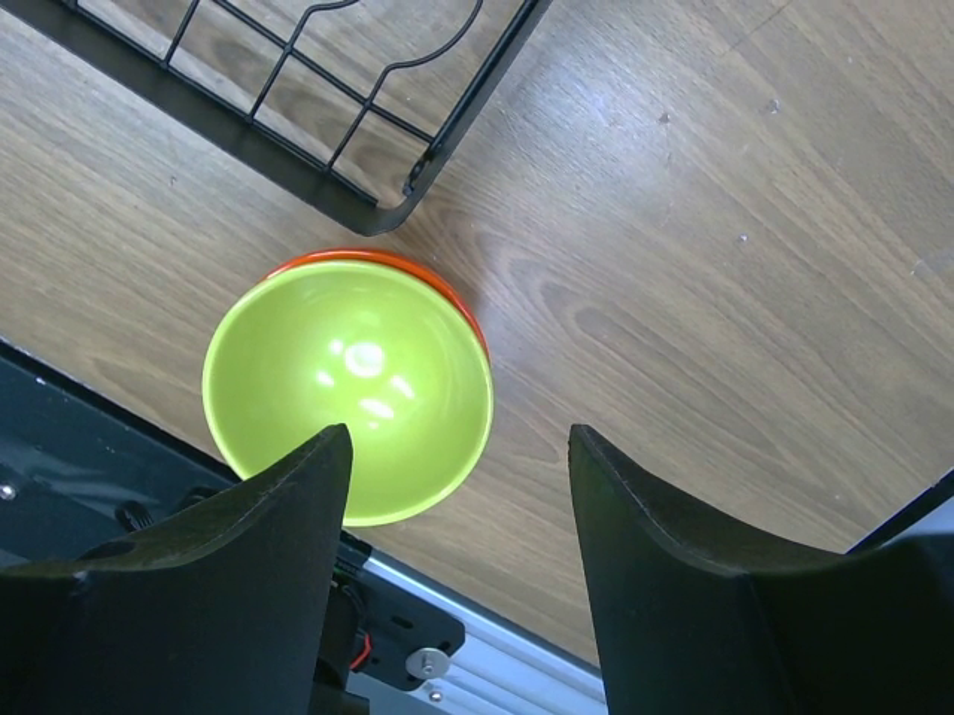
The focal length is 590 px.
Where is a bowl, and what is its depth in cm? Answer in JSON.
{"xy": [352, 343], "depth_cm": 26.3}
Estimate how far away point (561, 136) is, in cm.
26.3
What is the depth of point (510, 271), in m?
0.289
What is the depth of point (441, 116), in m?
0.258
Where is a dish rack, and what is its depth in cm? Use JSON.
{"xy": [143, 70], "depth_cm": 20.7}
